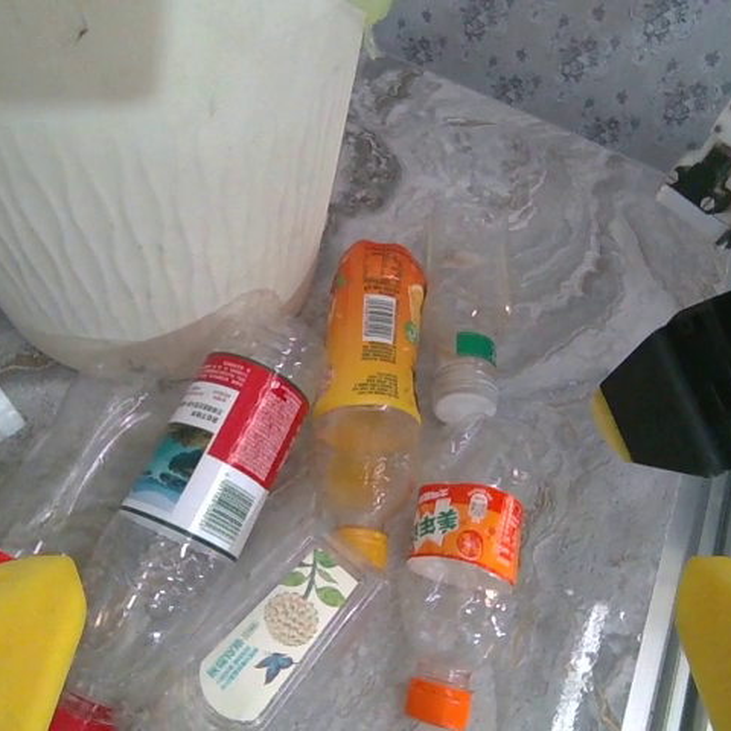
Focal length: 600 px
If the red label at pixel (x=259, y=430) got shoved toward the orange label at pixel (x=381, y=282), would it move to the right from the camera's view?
yes
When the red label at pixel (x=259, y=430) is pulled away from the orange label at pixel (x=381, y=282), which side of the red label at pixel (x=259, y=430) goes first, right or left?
left
